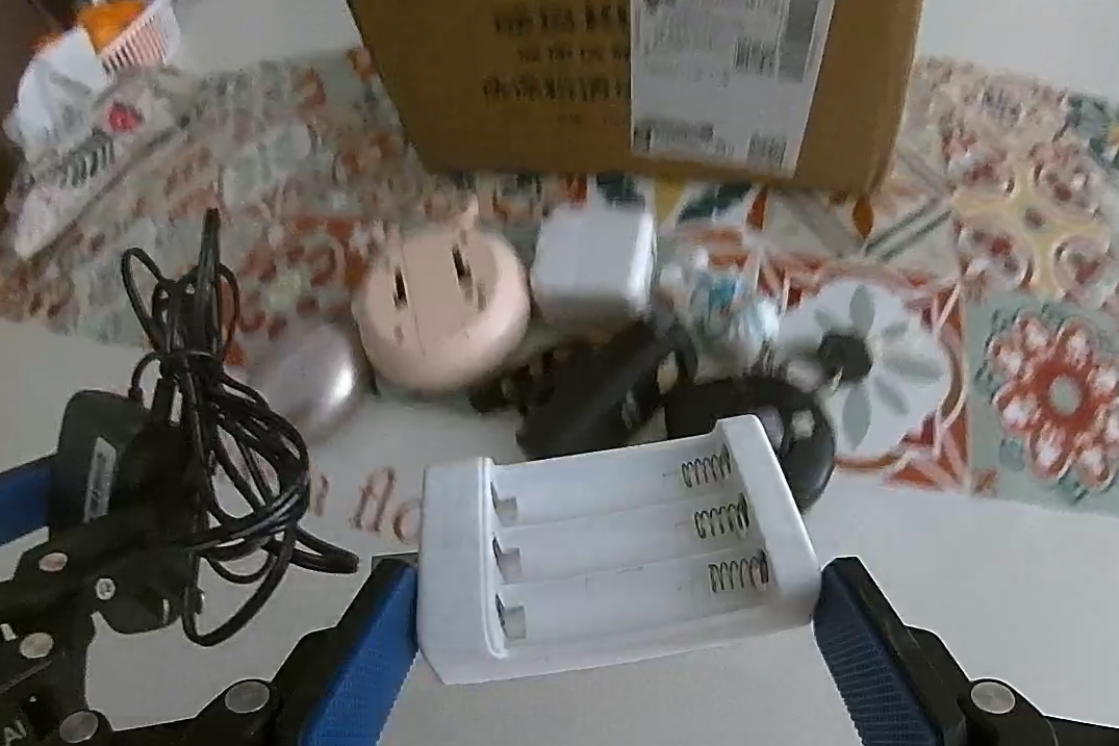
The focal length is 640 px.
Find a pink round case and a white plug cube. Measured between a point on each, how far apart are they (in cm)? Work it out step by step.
Pink round case: pixel (441, 309), depth ≈ 23.2 cm
White plug cube: pixel (592, 273), depth ≈ 23.8 cm
Gap in the image plane ≈ 5.8 cm
Depth gap = 23.8 − 23.2 = 0.6 cm
Distance = √(gap in the image plane² + depth gap²) = √(5.8² + 0.6²) = 5.8 cm
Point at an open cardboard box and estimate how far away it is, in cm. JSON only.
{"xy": [567, 24], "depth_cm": 22.0}
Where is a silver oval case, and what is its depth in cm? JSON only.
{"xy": [311, 386], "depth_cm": 23.5}
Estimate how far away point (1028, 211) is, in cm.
26.3
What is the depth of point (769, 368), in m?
0.225
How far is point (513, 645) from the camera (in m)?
0.108
